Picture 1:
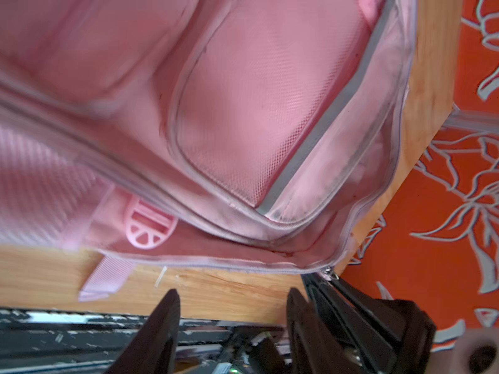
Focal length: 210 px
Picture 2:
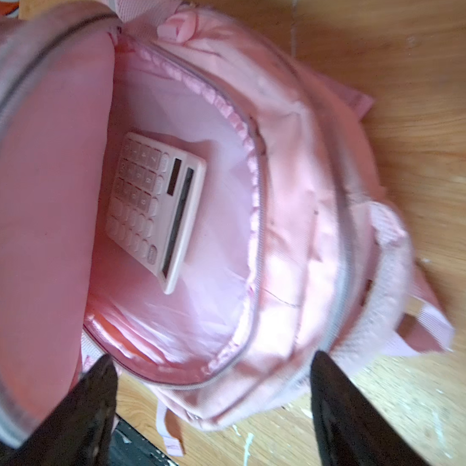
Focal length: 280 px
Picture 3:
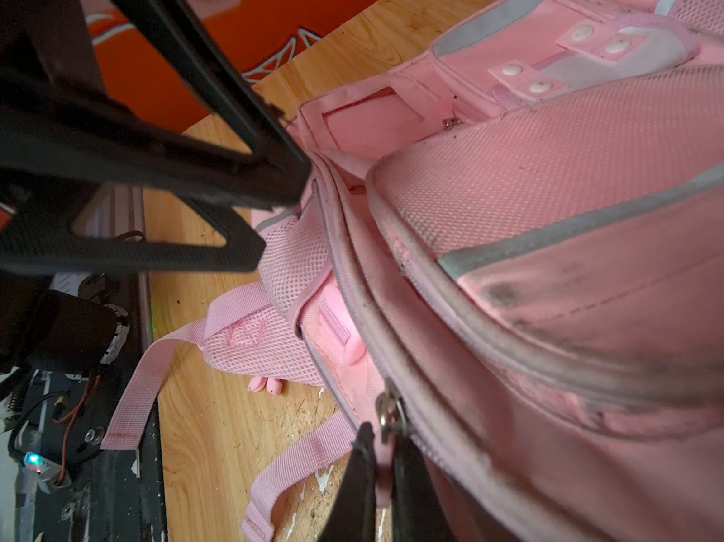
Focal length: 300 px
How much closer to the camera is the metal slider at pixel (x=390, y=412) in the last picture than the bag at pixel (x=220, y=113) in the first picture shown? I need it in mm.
45 mm
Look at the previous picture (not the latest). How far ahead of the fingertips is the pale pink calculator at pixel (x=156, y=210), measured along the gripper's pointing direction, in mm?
149 mm
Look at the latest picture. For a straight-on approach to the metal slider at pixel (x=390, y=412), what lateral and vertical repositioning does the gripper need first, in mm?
3 mm right and 11 mm up
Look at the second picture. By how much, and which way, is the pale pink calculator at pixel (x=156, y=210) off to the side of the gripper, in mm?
46 mm left
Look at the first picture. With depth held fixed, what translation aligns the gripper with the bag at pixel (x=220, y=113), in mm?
6 mm left and 63 mm up
